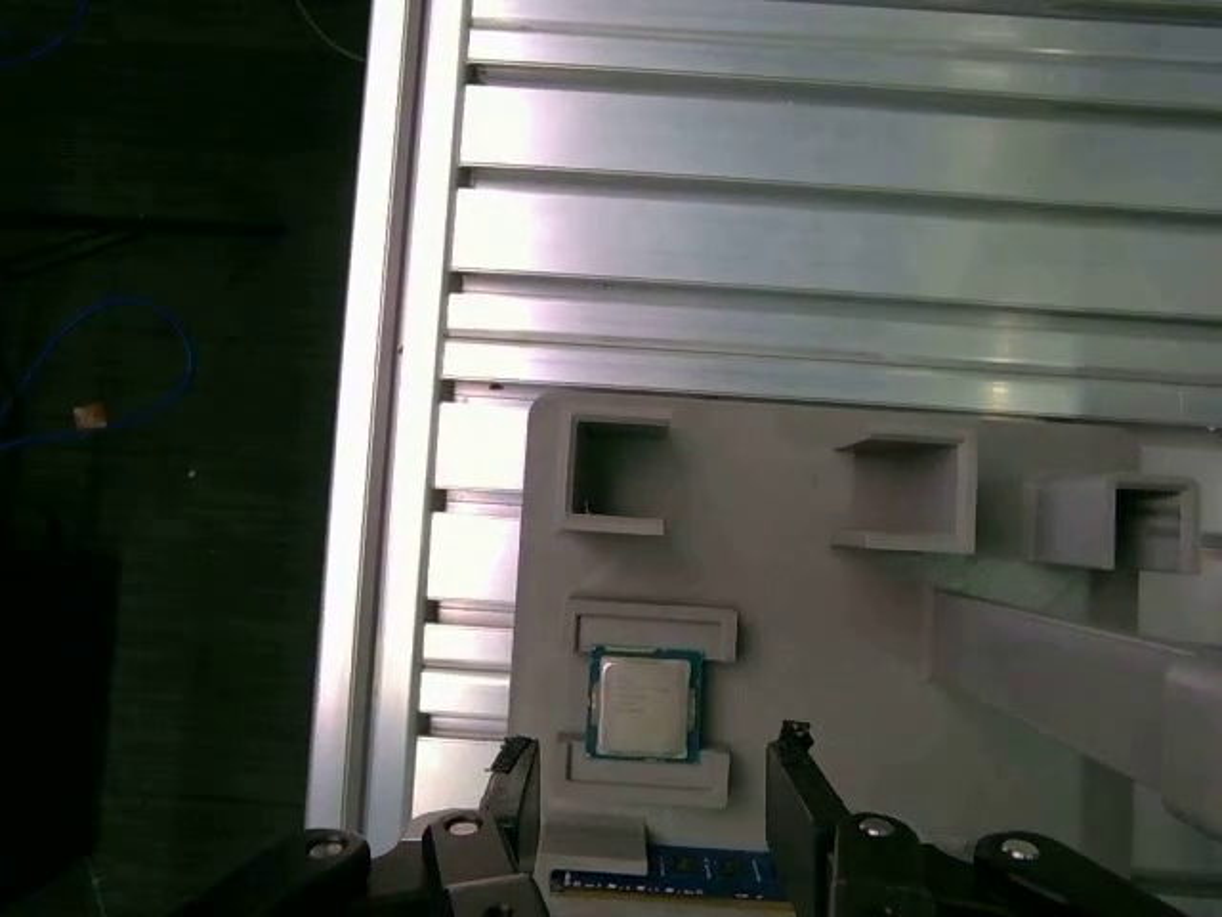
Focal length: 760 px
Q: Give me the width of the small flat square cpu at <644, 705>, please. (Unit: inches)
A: 1.5 inches.
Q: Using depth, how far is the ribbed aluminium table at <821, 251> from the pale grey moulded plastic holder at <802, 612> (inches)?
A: 5.2 inches.
